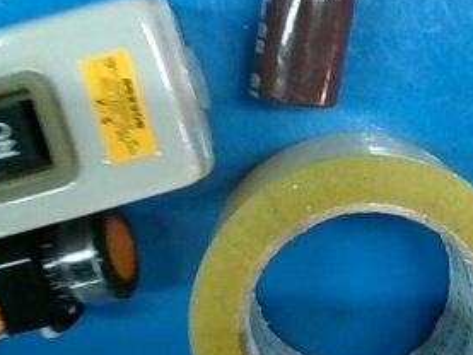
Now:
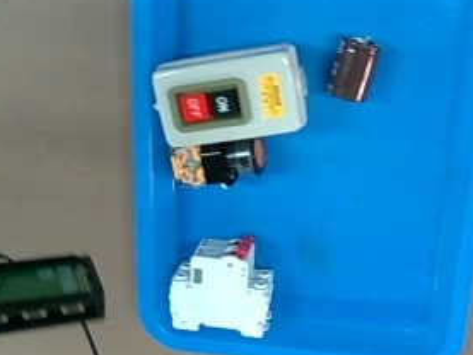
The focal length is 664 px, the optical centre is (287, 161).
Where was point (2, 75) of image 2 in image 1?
out of view
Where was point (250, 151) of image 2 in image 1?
[96, 246]
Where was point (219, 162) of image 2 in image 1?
[30, 282]
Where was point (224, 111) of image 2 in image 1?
[8, 158]
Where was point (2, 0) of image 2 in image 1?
out of view
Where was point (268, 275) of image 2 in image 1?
out of view
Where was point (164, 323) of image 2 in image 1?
out of view
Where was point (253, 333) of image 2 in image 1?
out of view
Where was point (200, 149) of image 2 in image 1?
out of view
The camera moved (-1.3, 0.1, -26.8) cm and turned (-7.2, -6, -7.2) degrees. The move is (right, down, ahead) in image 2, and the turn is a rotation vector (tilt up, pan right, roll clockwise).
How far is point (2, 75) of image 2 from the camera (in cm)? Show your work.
Same point in image 1: out of view, so can't triangulate
Depth by eye ≈ 52.5 cm
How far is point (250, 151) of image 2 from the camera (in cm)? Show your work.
Same point in image 1: (96, 246)
Lens distortion: small
With the camera's turn undone = (96, 246) rotated by (7.2, 6, 7.2) degrees = (167, 142)
Disparity in x = 167 - 250 = -83 px
Pixels from centre = 167 - 287 = -120 px
Depth = (focal length * move right - pixels from centre * move ahead) / disparity = (664 * (-1.3) - (-120) * (-26.8)) / (-83) = (-863.2 - 3216) / (-83) = -4079.2 / (-83) = 49.1 cm
